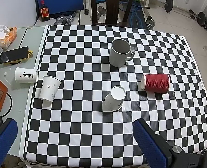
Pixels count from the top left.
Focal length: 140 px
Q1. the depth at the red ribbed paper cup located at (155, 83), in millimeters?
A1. 546 mm.

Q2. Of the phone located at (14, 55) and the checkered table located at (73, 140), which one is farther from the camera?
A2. The phone.

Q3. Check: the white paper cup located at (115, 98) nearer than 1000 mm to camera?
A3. Yep.

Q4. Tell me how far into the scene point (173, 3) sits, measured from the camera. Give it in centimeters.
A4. 213.6 cm.

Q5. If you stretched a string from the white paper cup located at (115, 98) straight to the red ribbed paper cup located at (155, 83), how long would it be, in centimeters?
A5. 19.5 cm.

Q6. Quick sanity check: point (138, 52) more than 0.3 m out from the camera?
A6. Yep.

